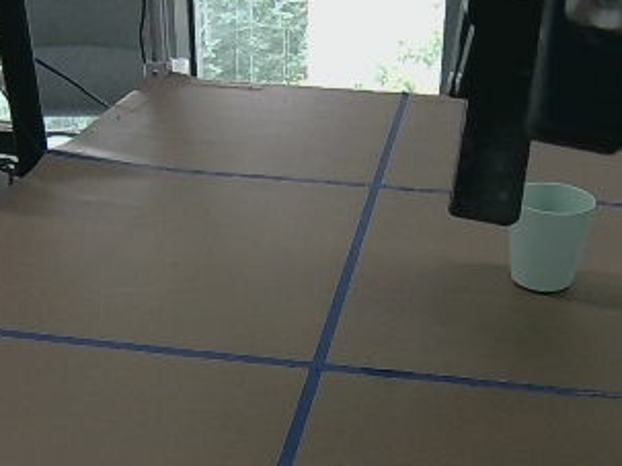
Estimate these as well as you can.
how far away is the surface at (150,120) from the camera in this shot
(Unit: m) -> About 1.314 meters from the camera.
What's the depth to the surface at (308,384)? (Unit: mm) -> It's about 726 millimeters away.
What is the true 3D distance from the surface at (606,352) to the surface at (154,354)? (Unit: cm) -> About 37.0 centimeters apart.
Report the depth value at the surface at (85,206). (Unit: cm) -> The camera is 104.0 centimeters from the surface at (85,206).
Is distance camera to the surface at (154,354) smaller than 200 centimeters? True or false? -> true
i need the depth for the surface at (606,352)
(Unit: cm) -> Estimated at 77.7 centimeters.
